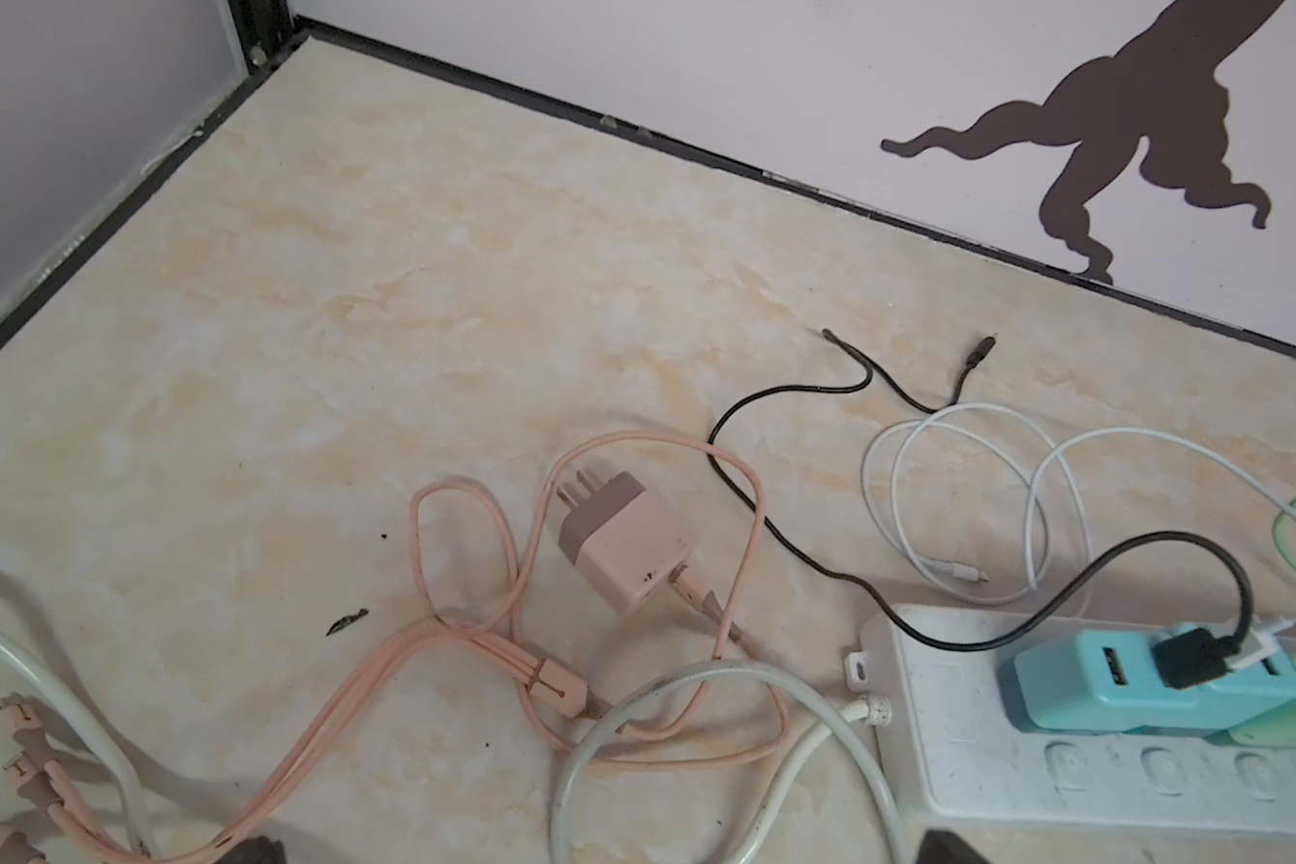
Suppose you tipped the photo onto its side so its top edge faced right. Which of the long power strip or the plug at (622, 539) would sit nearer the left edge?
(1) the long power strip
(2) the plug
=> 1
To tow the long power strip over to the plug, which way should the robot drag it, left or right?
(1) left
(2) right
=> 1
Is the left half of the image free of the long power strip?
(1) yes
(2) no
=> 1
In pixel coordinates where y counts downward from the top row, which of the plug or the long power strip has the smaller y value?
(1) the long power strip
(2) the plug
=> 2
